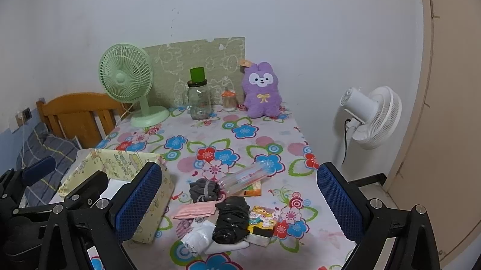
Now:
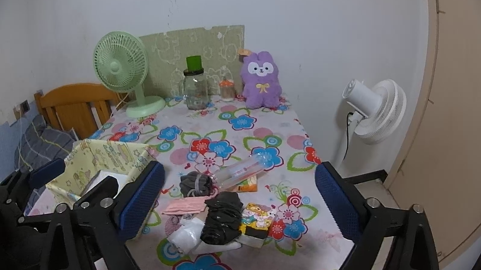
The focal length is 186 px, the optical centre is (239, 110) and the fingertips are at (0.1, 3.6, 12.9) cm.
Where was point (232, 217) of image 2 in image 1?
[240, 218]
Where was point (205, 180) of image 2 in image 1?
[213, 186]
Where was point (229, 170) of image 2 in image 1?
[236, 176]
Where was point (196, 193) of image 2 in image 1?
[205, 198]
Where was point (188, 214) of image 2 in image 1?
[199, 218]
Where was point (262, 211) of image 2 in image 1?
[267, 213]
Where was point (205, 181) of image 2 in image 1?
[214, 187]
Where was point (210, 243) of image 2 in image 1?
[221, 242]
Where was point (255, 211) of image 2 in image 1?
[261, 213]
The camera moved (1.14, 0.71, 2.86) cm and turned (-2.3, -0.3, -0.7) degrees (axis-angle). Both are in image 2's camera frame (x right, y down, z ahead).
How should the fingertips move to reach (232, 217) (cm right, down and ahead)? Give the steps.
In image 1: (240, 218)
Lens distortion: too large to triangulate
Estimated depth ≈ 21.9 cm
Right of the camera ≈ -1.0 cm
Down from the camera ≈ 14.3 cm
Offset = (right, down, depth) - fingertips = (-1.0, 14.3, 21.9) - (0.1, 3.6, 12.9) = (-1.1, 10.7, 9.0) cm
Between the fingers? no
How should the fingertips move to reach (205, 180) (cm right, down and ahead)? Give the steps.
In image 1: (213, 186)
Lens distortion: small
Corrected for the turn = (213, 186) rotated by (2.3, 0.3, 0.7) degrees = (214, 177)
Parallax in x = 214 - 205 = 9 px, too small to triangulate
Estimated depth ≈ 31.0 cm
Right of the camera ≈ -6.0 cm
Down from the camera ≈ 12.3 cm
Offset = (right, down, depth) - fingertips = (-6.0, 12.3, 31.0) - (0.1, 3.6, 12.9) = (-6.1, 8.7, 18.1) cm
Between the fingers? no
